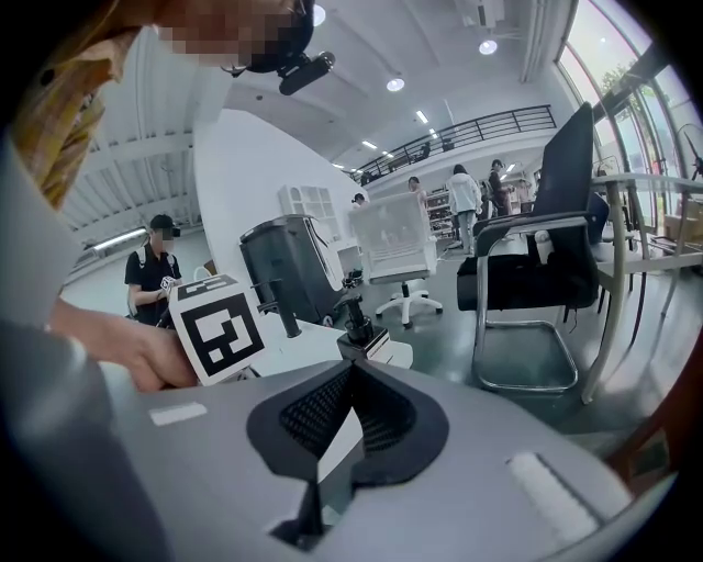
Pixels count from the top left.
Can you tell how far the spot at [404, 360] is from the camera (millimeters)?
273 mm or so.

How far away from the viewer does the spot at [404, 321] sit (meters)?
Around 1.082 m.

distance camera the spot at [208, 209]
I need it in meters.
Depth: 1.112 m.

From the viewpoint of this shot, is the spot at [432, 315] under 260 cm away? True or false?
True

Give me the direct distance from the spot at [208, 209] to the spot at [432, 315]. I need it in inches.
Around 80.7 in.

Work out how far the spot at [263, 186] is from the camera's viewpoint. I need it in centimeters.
Depth: 204.2 cm.

